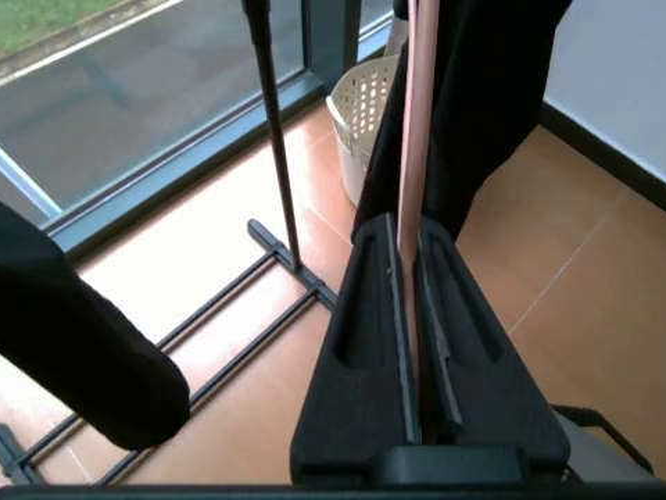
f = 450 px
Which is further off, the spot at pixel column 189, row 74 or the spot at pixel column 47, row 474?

Probably the spot at pixel column 189, row 74.

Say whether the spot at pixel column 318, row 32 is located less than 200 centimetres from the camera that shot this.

Yes.

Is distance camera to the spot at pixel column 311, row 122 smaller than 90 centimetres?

No.

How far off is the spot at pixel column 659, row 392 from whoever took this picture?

About 111 centimetres from the camera.

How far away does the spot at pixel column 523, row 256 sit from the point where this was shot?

Its depth is about 130 centimetres.

